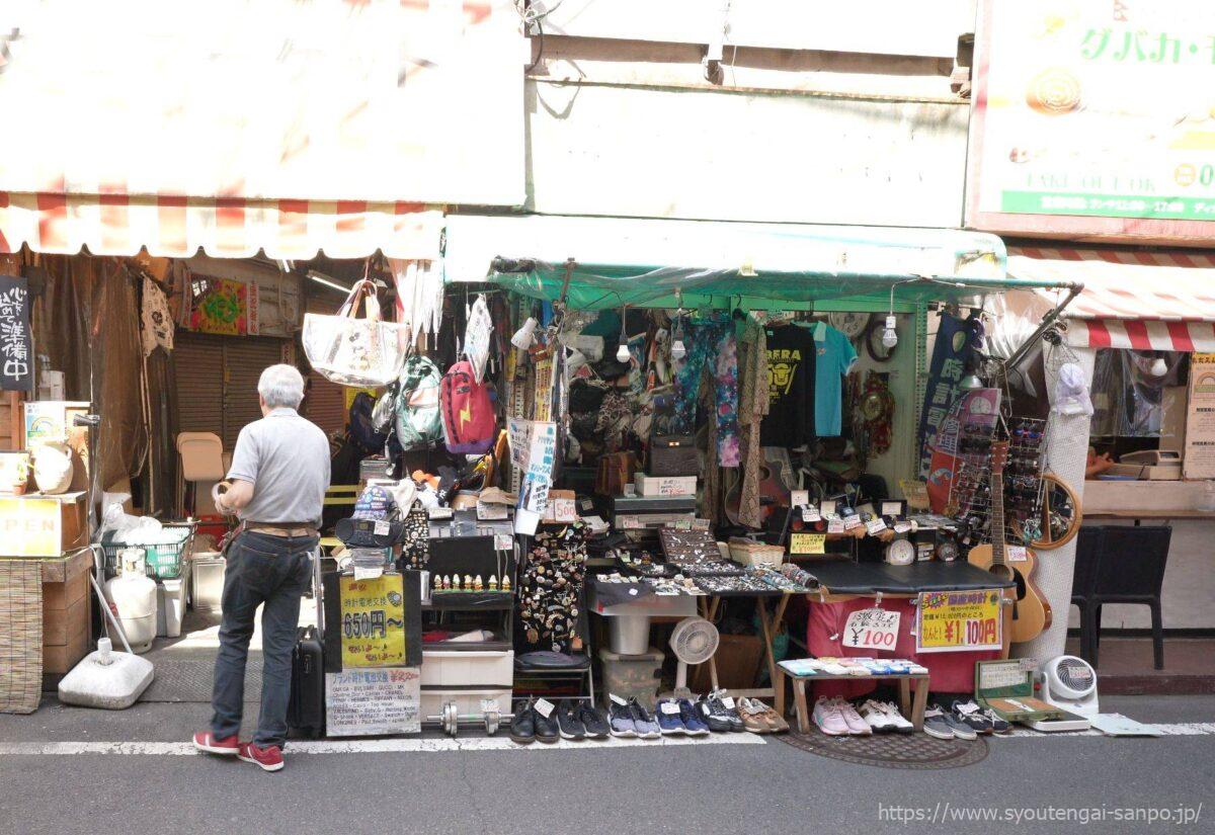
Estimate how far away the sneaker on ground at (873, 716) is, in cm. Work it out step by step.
Endpoints: (866, 700), (889, 732)
True span ≈ 26.7 cm
Span in pixels = √((889 − 866)² + (732 − 700)²) = 39 px
Focal length ≈ 910 px
Distance = focal length × true span ÷ span in pixels = 910 × 26.7 ÷ 39 = 623.0 cm
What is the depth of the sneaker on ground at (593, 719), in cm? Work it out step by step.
Endpoints: (585, 700), (601, 739)
True span ≈ 27.4 cm
Span in pixels = √((601 − 585)² + (739 − 700)²) = 42 px
Distance = focal length × true span ÷ span in pixels = 910 × 27.4 ÷ 42 = 593.7 cm
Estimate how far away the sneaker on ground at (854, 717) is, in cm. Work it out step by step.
Endpoints: (838, 699), (868, 735)
True span ≈ 31.4 cm
Span in pixels = √((868 − 838)² + (735 − 699)²) = 47 px
Distance = focal length × true span ÷ span in pixels = 910 × 31.4 ÷ 47 = 608.0 cm
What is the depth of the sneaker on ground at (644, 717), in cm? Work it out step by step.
Endpoints: (633, 699), (645, 739)
True span ≈ 27.1 cm
Span in pixels = √((645 − 633)² + (739 − 699)²) = 42 px
Distance = focal length × true span ÷ span in pixels = 910 × 27.1 ÷ 42 = 587.2 cm
